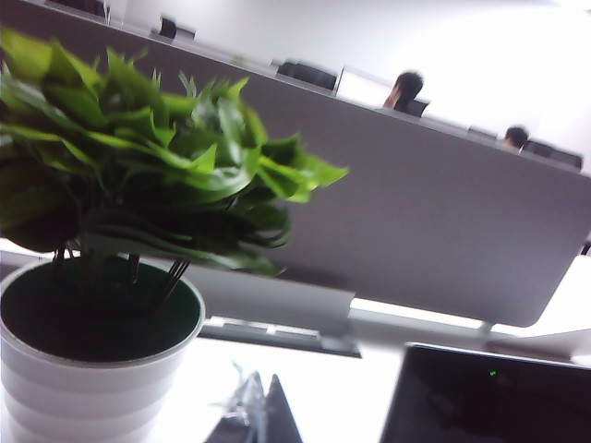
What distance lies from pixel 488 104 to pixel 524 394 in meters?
3.976

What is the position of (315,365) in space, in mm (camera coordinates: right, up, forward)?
(16, -196, 572)

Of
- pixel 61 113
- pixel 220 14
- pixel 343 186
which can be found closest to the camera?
pixel 61 113

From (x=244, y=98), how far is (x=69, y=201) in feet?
1.187

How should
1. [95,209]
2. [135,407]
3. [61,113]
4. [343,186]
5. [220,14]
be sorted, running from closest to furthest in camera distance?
[61,113]
[95,209]
[135,407]
[343,186]
[220,14]

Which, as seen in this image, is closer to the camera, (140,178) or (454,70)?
(140,178)

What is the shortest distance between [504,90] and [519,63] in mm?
249

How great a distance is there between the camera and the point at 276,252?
0.678 m

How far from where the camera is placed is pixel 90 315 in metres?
0.352

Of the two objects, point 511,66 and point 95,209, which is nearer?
point 95,209

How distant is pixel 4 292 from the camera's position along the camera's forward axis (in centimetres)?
32.5

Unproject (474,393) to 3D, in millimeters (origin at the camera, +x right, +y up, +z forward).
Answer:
(110, -110, 272)

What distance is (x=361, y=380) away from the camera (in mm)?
570

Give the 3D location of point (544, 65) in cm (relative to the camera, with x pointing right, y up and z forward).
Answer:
(210.8, 138.1, 368.4)

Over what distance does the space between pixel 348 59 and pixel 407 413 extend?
3.691m

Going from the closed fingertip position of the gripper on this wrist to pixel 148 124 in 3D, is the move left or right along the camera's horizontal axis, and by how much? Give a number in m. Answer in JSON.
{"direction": "left", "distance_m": 0.075}

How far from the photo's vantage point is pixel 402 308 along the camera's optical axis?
0.785 meters

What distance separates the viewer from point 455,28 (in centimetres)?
354.8

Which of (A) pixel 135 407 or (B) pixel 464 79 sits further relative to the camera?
(B) pixel 464 79

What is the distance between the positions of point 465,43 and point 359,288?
3.537m

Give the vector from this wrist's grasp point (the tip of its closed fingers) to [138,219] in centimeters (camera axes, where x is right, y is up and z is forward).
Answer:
(-8.7, 4.0, 15.1)

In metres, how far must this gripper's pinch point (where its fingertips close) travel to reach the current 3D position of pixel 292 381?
0.463

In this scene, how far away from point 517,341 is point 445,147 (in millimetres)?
415

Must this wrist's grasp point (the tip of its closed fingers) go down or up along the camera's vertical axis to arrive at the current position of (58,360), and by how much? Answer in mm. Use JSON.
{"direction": "down", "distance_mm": 55}

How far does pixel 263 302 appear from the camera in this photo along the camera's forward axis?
2.164ft

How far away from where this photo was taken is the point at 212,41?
3.532 meters

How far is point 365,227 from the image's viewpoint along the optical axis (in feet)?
2.256
